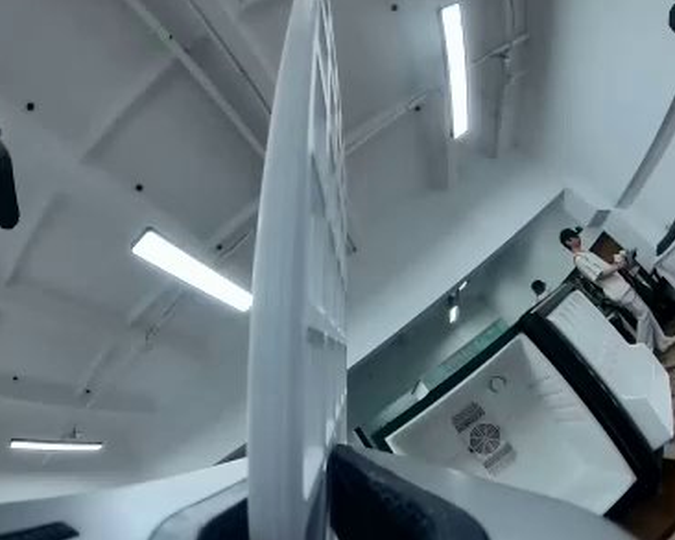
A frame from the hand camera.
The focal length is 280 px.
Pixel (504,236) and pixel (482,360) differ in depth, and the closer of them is pixel (482,360).
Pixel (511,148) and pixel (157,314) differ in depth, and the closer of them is pixel (157,314).
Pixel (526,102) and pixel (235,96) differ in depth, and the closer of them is pixel (235,96).
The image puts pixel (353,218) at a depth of 3.41 m.
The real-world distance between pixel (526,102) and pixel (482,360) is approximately 3.85 m.
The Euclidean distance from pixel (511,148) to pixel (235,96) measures 3.72 m.
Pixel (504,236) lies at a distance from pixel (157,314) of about 4.27 m.
